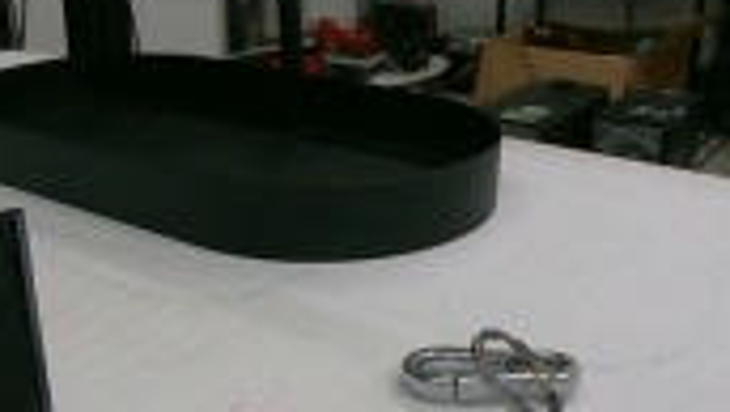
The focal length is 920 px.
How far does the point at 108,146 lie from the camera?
0.484 metres

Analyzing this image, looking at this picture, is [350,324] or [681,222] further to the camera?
[681,222]

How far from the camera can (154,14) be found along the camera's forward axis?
109.83 inches

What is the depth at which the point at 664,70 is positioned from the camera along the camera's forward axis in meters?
2.720

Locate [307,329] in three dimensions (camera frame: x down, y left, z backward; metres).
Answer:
(0.039, 0.018, -0.295)

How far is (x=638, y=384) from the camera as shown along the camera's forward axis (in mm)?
264

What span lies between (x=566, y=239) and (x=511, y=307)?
68 mm

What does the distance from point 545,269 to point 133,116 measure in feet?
0.957

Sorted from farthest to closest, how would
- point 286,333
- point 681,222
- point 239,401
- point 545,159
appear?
point 545,159 → point 681,222 → point 286,333 → point 239,401

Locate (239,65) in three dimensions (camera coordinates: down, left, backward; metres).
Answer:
(-0.079, 0.070, -0.521)

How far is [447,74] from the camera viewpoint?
317.5 centimetres

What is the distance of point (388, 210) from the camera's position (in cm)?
34.0

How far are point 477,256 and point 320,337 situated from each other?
86 mm

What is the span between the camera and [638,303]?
1.021ft

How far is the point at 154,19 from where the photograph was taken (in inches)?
110.05

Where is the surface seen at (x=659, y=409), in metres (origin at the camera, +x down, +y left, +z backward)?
(0.056, -0.081, -0.251)

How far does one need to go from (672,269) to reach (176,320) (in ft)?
0.591

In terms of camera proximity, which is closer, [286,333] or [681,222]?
[286,333]

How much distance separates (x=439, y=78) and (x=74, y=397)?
2.947m

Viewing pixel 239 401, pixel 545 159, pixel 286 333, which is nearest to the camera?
pixel 239 401

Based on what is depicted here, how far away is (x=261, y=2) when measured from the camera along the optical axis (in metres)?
3.209

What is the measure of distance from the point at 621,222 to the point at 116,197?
20.9cm
